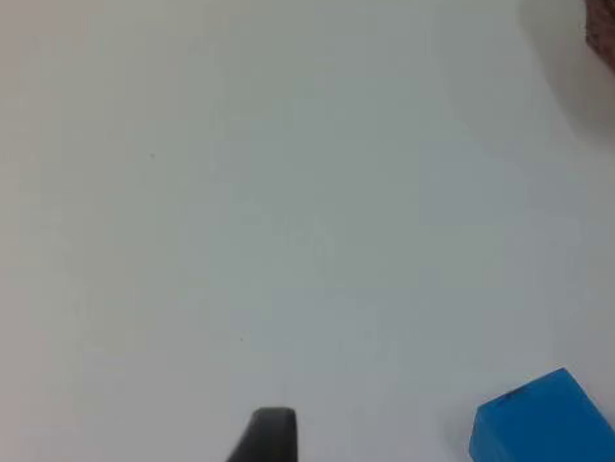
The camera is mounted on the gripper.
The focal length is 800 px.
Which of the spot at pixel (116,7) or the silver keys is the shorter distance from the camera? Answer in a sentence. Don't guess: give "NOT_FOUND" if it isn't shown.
NOT_FOUND

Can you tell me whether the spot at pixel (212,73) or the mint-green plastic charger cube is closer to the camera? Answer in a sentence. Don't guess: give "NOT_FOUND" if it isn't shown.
NOT_FOUND

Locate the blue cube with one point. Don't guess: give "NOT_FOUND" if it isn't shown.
(547,448)

